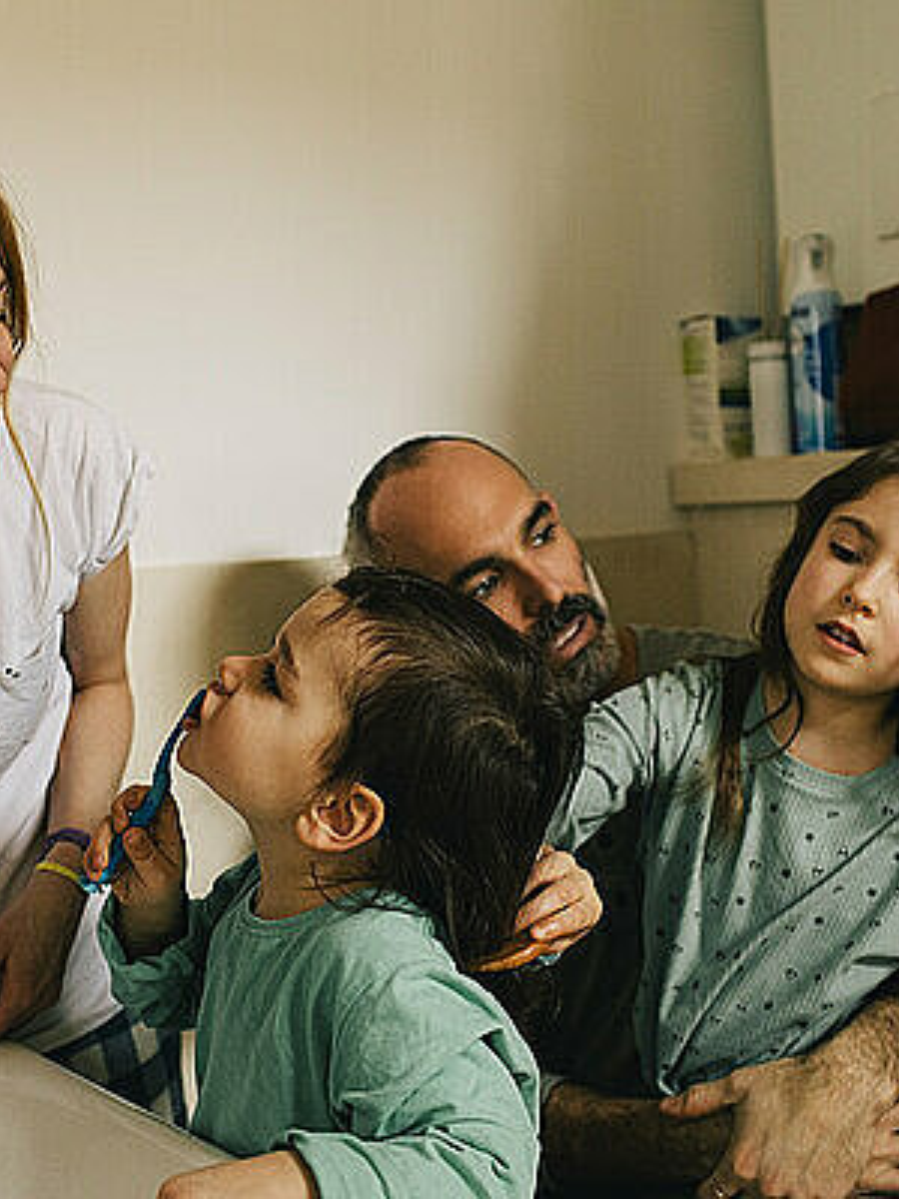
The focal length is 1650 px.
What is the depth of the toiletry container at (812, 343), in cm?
143.8
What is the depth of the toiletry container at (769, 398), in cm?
144.1
